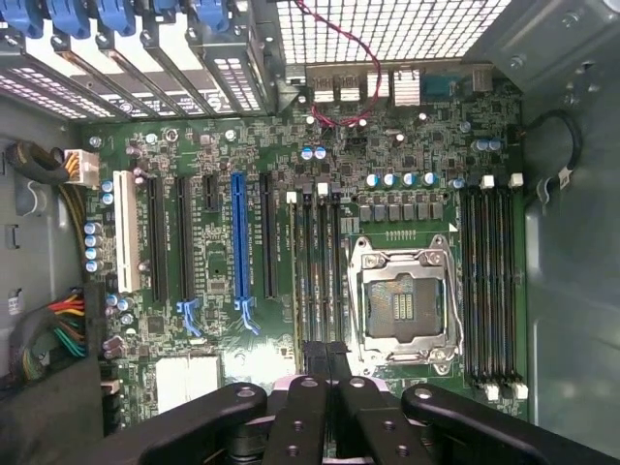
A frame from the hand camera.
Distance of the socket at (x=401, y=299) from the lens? 278 mm.
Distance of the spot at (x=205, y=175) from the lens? 272 mm.
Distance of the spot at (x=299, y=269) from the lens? 280 mm.
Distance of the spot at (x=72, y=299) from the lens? 254 mm.
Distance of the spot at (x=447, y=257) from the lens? 276 mm.
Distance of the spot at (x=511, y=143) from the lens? 278 mm.
